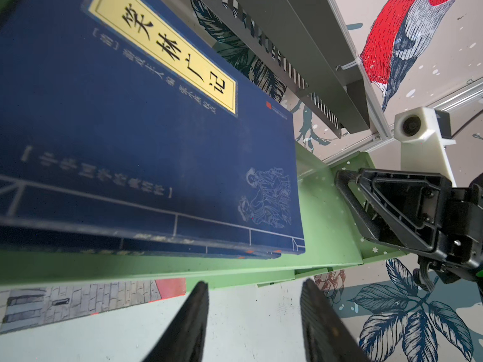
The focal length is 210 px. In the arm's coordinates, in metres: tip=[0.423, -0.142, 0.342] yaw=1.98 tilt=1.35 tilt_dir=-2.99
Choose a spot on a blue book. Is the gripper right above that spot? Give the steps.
Blue book: at (115, 135)
Going straight down, the gripper lands at: (49, 349)
Gap right in the picture: about -0.075 m (measured parallel to the ground, though from here the point appears right of the landing spot)
Gap up in the picture: about 0.041 m
Picture right, in the arm's axes = (cos(yaw), sin(yaw)) = (cos(1.98), sin(1.98)) = (-0.398, 0.917)
Picture up, in the arm's axes = (-sin(yaw), cos(yaw)) = (-0.917, -0.398)
Move = gap right * picture right + gap up * picture up = -0.075 * (-0.398, 0.917) + 0.041 * (-0.917, -0.398) = (-0.008, -0.085) m
Goal = tip + move = (0.423, -0.142) + (-0.008, -0.085) = (0.415, -0.227) m
Distance to move = sqrt((-0.008)^2 + (-0.085)^2) = 0.085 m
Lined up (within 0.02 m)? 0.085 >= 0.02, so no
